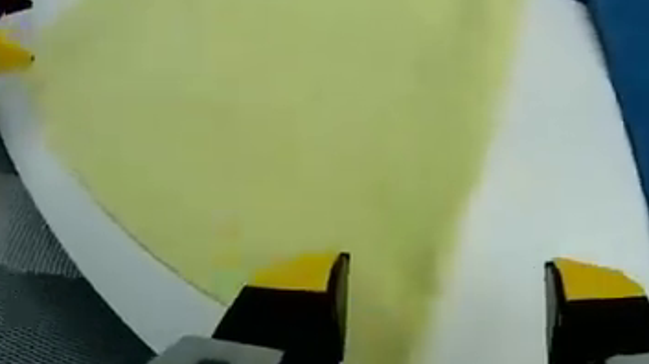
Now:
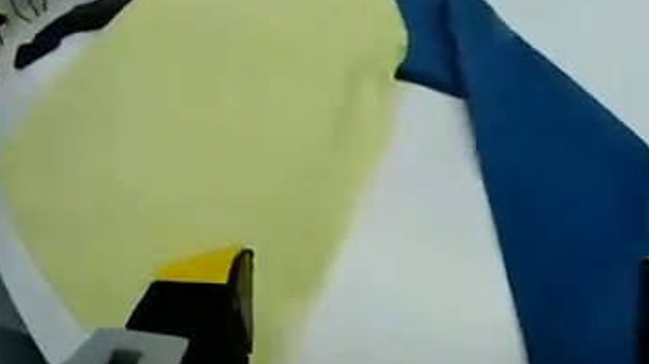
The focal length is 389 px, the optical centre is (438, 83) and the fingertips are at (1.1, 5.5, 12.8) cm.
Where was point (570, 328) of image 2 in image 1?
out of view
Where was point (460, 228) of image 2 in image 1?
[598, 133]
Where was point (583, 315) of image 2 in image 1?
out of view
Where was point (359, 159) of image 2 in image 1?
[494, 58]
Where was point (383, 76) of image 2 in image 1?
out of view
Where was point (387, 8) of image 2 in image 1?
out of view
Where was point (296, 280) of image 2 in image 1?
[438, 193]
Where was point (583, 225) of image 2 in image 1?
out of view
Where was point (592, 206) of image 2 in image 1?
out of view
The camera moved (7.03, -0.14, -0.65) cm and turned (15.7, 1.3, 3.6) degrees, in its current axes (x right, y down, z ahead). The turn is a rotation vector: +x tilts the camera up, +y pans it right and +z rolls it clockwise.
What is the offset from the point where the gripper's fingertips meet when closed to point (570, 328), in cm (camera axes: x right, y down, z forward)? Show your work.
In image 1: out of view, so can't triangulate
Estimated depth ≈ 13.9 cm
Right of the camera ≈ 5.8 cm
Down from the camera ≈ 10.8 cm
Offset = (right, down, depth) - fingertips = (5.8, 10.8, 13.9) - (1.1, 5.5, 12.8) = (4.7, 5.3, 1.1) cm
Would closing now pinch that exact spot? no
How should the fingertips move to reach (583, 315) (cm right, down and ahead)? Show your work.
In image 1: out of view, so can't triangulate
Estimated depth ≈ 14.3 cm
Right of the camera ≈ 6.5 cm
Down from the camera ≈ 10.4 cm
Offset = (right, down, depth) - fingertips = (6.5, 10.4, 14.3) - (1.1, 5.5, 12.8) = (5.4, 4.9, 1.5) cm
Would closing now pinch that exact spot? no
